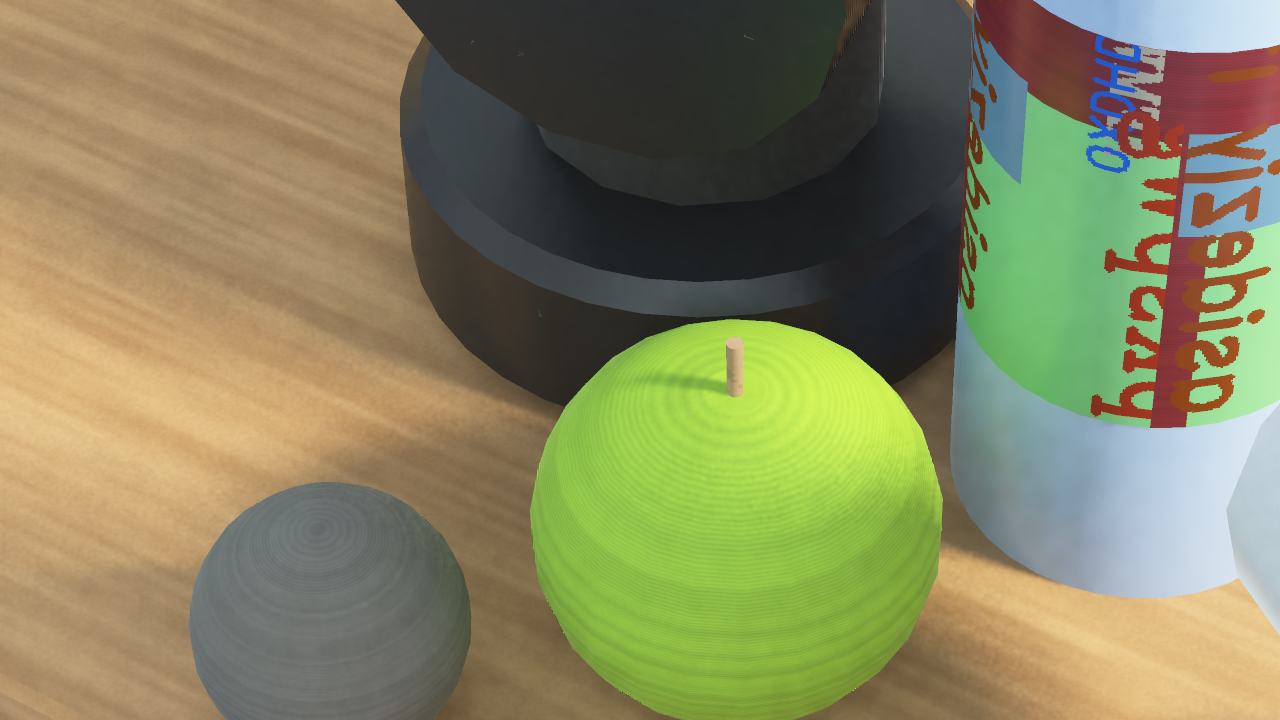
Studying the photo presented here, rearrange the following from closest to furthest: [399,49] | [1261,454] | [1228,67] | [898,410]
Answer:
[1261,454] → [1228,67] → [898,410] → [399,49]

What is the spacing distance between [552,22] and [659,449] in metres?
0.07

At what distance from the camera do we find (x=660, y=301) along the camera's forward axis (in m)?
0.57

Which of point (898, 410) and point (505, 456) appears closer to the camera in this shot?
point (898, 410)

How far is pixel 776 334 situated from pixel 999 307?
3.5cm

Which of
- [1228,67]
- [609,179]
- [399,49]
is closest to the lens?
[1228,67]

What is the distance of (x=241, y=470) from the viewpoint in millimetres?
590

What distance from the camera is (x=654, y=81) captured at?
1.784ft

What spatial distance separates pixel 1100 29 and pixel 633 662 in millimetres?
116

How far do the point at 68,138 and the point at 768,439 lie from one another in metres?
0.19

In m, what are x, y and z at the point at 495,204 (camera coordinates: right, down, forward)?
(-0.024, -0.026, 0.582)

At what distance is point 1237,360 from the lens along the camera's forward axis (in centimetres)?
52.8

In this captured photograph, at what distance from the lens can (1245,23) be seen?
47.9 cm

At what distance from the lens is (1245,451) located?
0.54 meters

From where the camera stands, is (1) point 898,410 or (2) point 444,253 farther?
(2) point 444,253

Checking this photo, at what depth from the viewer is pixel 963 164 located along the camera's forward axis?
58.6cm

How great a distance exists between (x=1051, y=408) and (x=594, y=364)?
0.08 meters

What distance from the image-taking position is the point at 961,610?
1.852ft

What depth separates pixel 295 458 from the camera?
0.59m

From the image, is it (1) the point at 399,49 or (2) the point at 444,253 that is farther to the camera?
(1) the point at 399,49

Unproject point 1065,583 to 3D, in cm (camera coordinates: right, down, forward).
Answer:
(6.8, 3.6, 56.7)

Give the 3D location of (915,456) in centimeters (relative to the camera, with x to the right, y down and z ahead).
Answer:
(4.1, 1.4, 52.7)

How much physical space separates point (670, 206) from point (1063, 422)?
0.08m
